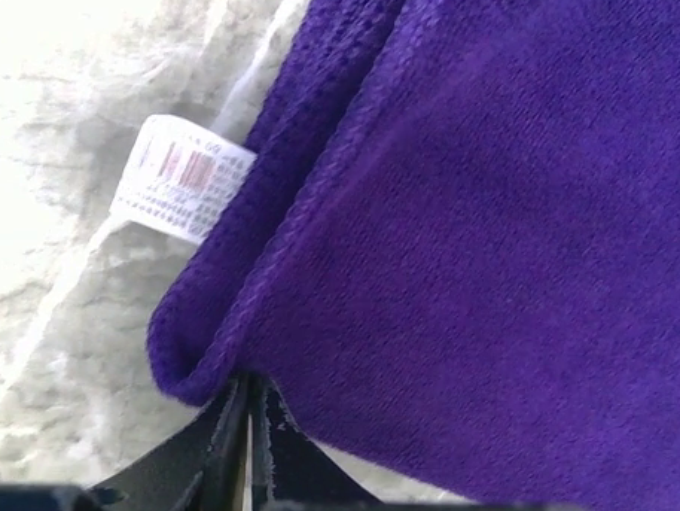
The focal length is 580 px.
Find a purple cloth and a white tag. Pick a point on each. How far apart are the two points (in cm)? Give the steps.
Purple cloth: at (478, 256), depth ≈ 14.9 cm
White tag: at (183, 172), depth ≈ 13.1 cm
Difference across the image ≈ 7.5 cm
Depth difference = 14.9 - 13.1 = 1.8 cm
Distance = √(difference across the image² + depth difference²) = √(7.5² + 1.8²) = 7.7 cm
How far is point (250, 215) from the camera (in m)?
0.13
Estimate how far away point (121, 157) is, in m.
0.13
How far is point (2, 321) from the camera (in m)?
0.14
